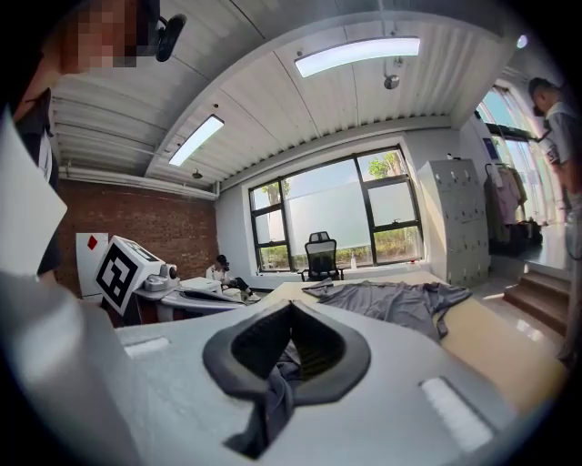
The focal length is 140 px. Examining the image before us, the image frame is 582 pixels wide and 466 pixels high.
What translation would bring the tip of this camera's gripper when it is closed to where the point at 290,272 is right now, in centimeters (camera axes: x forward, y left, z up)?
(275.8, 3.4, -78.5)

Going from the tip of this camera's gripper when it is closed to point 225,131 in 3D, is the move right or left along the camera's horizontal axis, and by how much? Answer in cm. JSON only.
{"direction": "left", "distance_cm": 104.9}

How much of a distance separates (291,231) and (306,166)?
1.44 metres

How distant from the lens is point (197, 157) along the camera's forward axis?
211.7 cm

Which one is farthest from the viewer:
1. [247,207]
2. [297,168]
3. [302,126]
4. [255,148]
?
[247,207]

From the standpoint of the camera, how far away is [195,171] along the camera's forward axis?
2.51 m

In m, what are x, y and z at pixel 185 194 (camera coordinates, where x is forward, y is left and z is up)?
(2.742, 2.556, 0.939)

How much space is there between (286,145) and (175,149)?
2007mm

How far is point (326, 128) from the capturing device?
2.03 metres

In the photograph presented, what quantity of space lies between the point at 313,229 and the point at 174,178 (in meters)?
3.41

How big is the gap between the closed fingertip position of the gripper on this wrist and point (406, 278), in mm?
880

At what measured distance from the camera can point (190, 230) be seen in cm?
284.4

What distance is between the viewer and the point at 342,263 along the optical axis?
2572 mm

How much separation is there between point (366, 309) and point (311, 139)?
2.78 meters

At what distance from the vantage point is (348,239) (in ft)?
8.21

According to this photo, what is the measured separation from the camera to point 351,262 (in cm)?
242.7

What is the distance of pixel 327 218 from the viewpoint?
2.66 metres

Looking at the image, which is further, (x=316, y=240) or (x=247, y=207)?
(x=247, y=207)

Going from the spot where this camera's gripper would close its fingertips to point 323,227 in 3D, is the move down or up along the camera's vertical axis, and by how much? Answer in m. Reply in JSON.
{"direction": "up", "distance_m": 0.179}

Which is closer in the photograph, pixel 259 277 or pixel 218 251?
pixel 259 277

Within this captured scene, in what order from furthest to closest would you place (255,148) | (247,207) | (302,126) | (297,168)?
(247,207) > (297,168) > (255,148) > (302,126)

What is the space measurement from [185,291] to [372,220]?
105.21 inches

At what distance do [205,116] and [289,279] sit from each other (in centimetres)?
304.5

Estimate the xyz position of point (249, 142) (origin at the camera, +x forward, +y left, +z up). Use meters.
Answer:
(2.120, 0.762, 1.619)

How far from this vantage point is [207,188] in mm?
3325

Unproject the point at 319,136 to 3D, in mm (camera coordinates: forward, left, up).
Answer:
(2244, -510, 1814)
